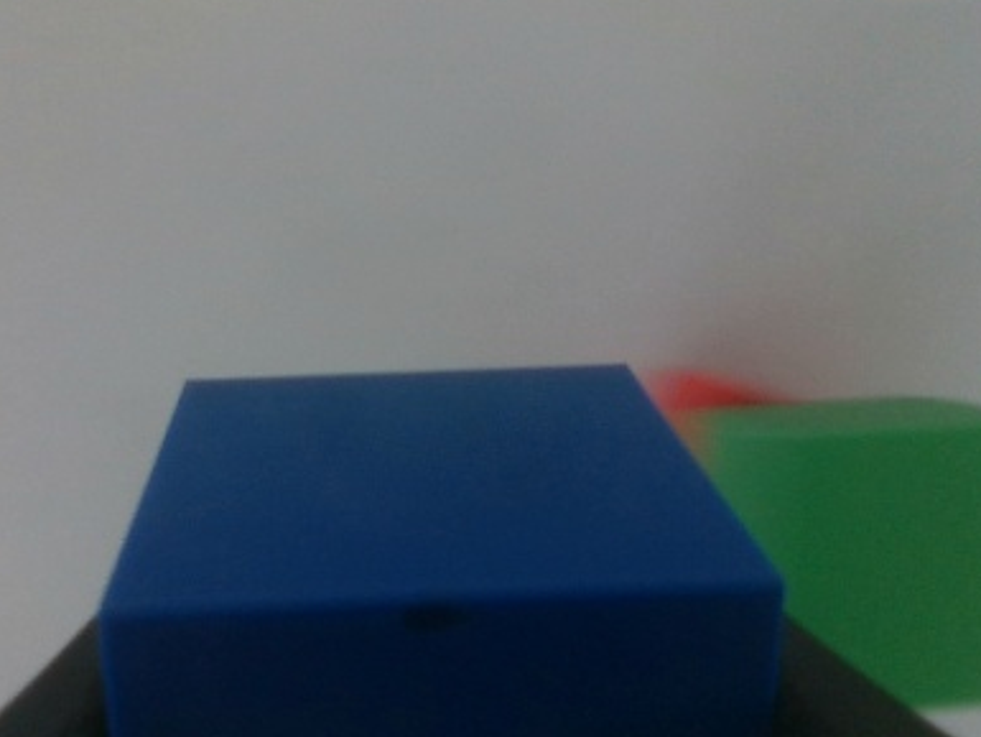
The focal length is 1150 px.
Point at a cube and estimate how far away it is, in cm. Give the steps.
Position in the image: (444, 587)
Endpoints: (103, 603), (780, 603)
Size in pixels = 780 - 103 = 677 px
True size: about 5.5 cm
Depth = focal length * true size / size in pixels = 1150 * 5.5 / 677 = 9.3 cm
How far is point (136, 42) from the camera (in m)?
0.281
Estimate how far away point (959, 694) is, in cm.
20.3
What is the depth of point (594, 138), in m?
0.287
